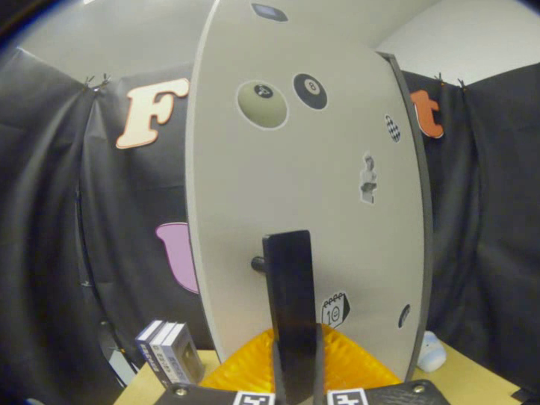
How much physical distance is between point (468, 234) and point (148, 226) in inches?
50.82

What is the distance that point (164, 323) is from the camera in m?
0.58

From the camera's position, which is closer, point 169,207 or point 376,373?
point 376,373

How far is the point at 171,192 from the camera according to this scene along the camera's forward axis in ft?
2.55

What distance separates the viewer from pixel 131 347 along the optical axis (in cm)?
67.6

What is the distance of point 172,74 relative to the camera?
2.607ft

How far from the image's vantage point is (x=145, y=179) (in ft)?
2.54

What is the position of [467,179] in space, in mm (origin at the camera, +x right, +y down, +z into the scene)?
(865, -151, 828)

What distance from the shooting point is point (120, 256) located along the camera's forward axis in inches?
28.85

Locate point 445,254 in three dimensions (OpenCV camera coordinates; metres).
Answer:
(0.732, 0.232, 0.813)

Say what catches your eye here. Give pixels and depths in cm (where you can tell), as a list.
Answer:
- white cabinet door (298,199)
- table (470,385): 32.9 cm

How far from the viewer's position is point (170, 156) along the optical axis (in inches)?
30.86

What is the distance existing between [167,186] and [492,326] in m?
1.54

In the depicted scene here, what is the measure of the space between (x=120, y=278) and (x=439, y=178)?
1.33 m

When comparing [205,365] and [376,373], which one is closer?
[376,373]

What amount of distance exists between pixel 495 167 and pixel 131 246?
147.9 centimetres

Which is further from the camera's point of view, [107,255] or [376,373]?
[107,255]

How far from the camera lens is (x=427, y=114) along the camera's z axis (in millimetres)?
867
